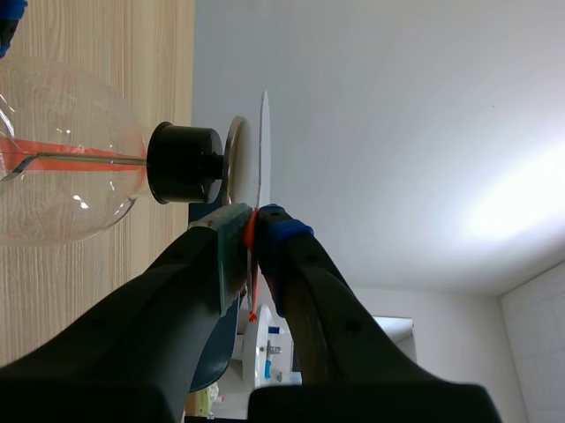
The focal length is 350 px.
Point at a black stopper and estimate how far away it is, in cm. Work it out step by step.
Position in the image: (185, 159)
Edges: (184, 127), (184, 201)
Size in the image = 201 - 127 = 74 px
Physical size ≈ 3.4 cm
Depth = focal length · physical size / size in the image = 350 · 3.4 / 74 = 16.1 cm
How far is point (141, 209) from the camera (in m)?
0.40
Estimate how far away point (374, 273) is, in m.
2.37
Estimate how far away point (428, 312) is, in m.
2.52
